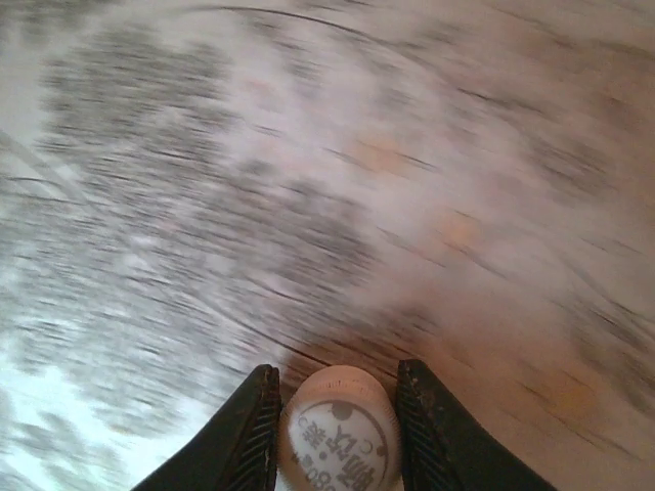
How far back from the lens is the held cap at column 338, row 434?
approximately 8.5 cm
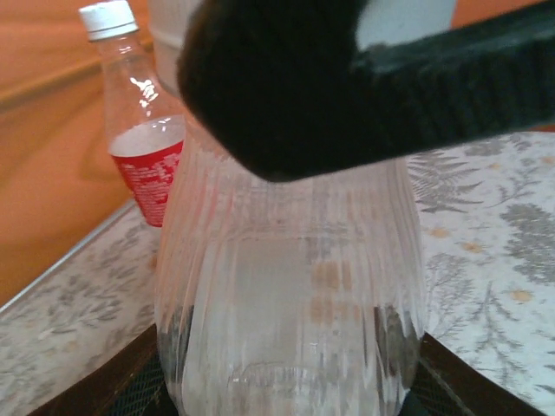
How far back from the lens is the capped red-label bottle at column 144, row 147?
approximately 23.2 cm
